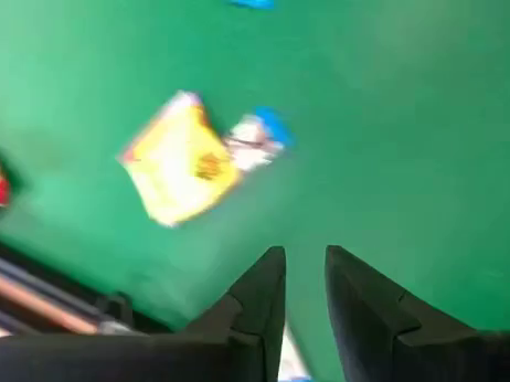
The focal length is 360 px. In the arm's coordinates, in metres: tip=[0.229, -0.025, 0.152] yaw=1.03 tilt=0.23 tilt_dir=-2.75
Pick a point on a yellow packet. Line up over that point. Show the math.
Yellow packet: pixel (180, 174)
Where the gripper would land: (331, 184)
Gap right in the picture ≈ -0.107 m
Gap up in the picture ≈ 0.008 m
Picture right, in the arm's axes = (cos(yaw), sin(yaw)) = (cos(1.03), sin(1.03)) = (0.515, 0.857)
Picture up, in the arm's axes = (-sin(yaw), cos(yaw)) = (-0.857, 0.515)
Move = gap right × picture right + gap up × picture up = -0.107 × (0.515, 0.857) + 0.008 × (-0.857, 0.515) = (-0.062, -0.088) m
New position = tip + move = (0.229, -0.025) + (-0.062, -0.088) = (0.167, -0.113) m
Length of the move = √((-0.062)² + (-0.088)²) = 0.108 m
Lined up before the move (within 0.02 m)? 0.108 ≥ 0.02, so no
